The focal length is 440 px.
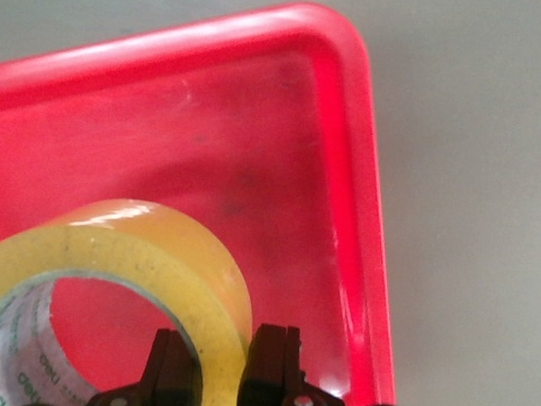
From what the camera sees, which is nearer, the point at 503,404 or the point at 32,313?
the point at 32,313

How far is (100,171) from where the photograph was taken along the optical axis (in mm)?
262

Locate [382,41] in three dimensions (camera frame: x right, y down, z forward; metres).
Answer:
(0.064, -0.093, 0.254)

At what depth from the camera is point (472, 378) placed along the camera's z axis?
0.356 metres

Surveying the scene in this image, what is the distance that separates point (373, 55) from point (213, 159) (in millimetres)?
112

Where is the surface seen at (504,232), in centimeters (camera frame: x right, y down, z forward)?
(16.3, 2.1, 30.9)

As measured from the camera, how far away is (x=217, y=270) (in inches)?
5.73

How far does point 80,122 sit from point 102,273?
6.06 inches

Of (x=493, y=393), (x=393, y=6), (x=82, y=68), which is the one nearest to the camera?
(x=82, y=68)

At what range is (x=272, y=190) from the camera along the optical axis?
278 millimetres

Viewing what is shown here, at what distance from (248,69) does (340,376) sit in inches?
9.48

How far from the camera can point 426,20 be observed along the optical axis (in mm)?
253

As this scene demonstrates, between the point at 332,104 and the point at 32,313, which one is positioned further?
the point at 332,104

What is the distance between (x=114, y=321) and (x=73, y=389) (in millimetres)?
121

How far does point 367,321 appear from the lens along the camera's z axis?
0.294 meters

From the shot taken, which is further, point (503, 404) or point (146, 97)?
point (503, 404)

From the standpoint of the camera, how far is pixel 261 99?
0.257m

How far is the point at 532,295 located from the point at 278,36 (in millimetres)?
269

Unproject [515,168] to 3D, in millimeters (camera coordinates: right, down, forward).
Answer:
(161, -23, 292)

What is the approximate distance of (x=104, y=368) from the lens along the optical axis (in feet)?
1.026

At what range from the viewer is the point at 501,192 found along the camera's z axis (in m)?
0.297

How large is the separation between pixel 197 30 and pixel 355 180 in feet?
0.391

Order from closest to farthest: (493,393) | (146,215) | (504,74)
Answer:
(146,215) → (504,74) → (493,393)
